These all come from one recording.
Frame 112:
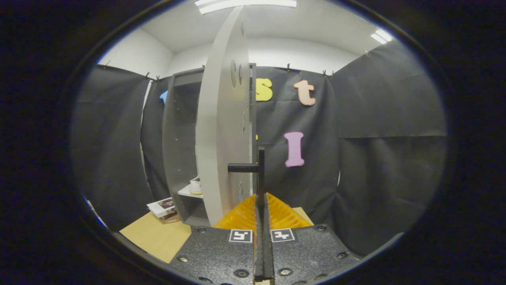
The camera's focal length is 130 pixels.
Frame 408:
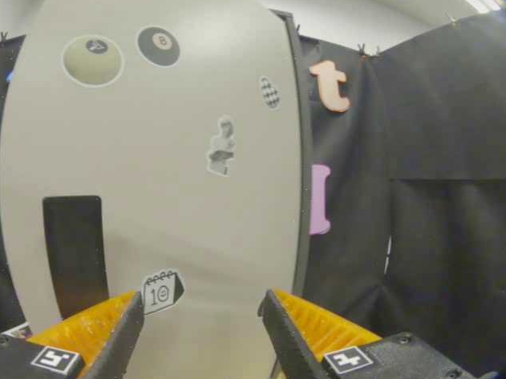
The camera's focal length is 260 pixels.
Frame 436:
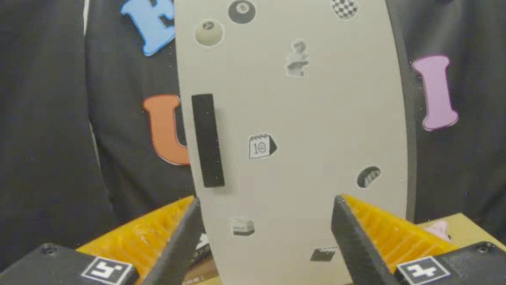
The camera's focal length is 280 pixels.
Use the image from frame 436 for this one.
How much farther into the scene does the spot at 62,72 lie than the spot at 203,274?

15.9 inches.

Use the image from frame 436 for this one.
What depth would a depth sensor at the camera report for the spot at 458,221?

Depth: 32.1 inches.

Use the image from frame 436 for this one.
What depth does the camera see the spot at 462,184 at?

Approximately 38.6 inches.

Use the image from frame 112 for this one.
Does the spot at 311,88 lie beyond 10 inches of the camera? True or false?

True

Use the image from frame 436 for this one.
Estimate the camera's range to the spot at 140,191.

42.2 inches or so.

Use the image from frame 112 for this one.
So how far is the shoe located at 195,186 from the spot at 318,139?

Best guess: 21.5 inches.

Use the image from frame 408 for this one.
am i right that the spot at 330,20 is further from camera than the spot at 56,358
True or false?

True

